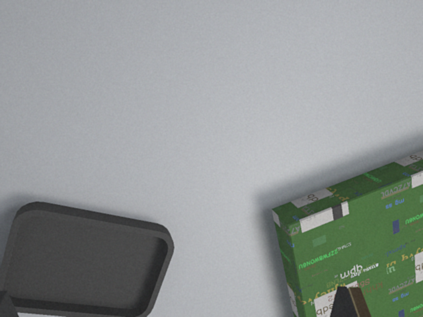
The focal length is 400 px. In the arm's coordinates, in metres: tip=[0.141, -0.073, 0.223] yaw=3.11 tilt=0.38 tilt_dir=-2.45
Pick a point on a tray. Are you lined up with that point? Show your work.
Tray: at (83, 262)
Where the gripper would land: (124, 147)
Offset right in the picture: about -0.029 m
Offset up in the picture: about -0.068 m
Picture right, in the arm's axes = (cos(yaw), sin(yaw)) = (cos(3.11), sin(3.11)) = (-1.000, 0.032)
Picture up, in the arm's axes = (-sin(yaw), cos(yaw)) = (-0.032, -1.000)
Move = offset right * picture right + offset up * picture up = -0.029 * (-1.000, 0.032) + (-0.068) * (-0.032, -1.000) = (0.031, 0.067) m
Goal = tip + move = (0.141, -0.073) + (0.031, 0.067) = (0.172, -0.006) m
Distance to move = sqrt(0.031^2 + 0.067^2) = 0.074 m
Lined up (within 0.02 m)? 0.074 >= 0.02, so no
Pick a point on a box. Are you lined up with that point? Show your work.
Box: at (357, 242)
Where the gripper would land: (124, 147)
Offset right in the picture: about 0.144 m
Offset up in the picture: about -0.074 m
Picture right, in the arm's axes = (cos(yaw), sin(yaw)) = (cos(3.11), sin(3.11)) = (-1.000, 0.032)
Picture up, in the arm's axes = (-sin(yaw), cos(yaw)) = (-0.032, -1.000)
Move = offset right * picture right + offset up * picture up = 0.144 * (-1.000, 0.032) + (-0.074) * (-0.032, -1.000) = (-0.142, 0.079) m
Goal = tip + move = (0.141, -0.073) + (-0.142, 0.079) = (-0.001, 0.006) m
Distance to move = sqrt((-0.142)^2 + 0.079^2) = 0.162 m
Lined up (within 0.02 m)? 0.162 >= 0.02, so no
